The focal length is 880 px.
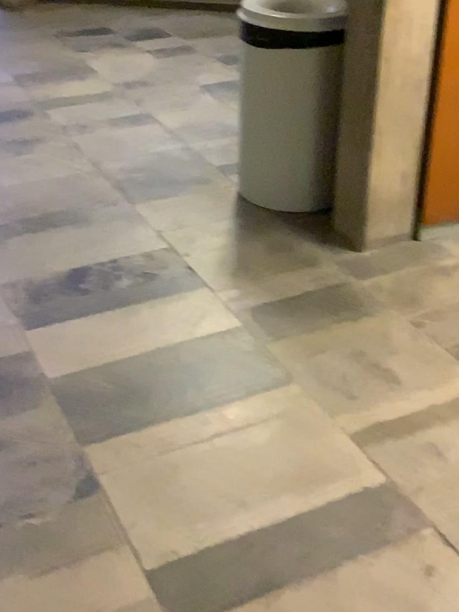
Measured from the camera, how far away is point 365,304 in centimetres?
273

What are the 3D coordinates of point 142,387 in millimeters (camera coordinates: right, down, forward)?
(-233, 215, 2360)

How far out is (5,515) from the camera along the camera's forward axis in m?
1.95

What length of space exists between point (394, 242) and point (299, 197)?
0.41 m

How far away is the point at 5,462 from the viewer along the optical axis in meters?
2.10

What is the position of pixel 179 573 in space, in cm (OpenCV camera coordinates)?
(-10, 54, 183)

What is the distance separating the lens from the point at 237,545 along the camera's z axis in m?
1.90

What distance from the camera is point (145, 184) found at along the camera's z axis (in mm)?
3475

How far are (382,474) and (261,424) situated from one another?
324 millimetres

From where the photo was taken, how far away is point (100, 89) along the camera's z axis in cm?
452

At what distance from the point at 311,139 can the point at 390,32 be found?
569 millimetres

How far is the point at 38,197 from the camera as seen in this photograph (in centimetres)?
337

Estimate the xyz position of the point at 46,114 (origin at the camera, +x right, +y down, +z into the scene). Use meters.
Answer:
(-0.89, -0.93, 4.18)

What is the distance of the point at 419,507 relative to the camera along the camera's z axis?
1993 millimetres

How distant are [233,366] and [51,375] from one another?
50cm

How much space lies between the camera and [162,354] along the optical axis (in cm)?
249
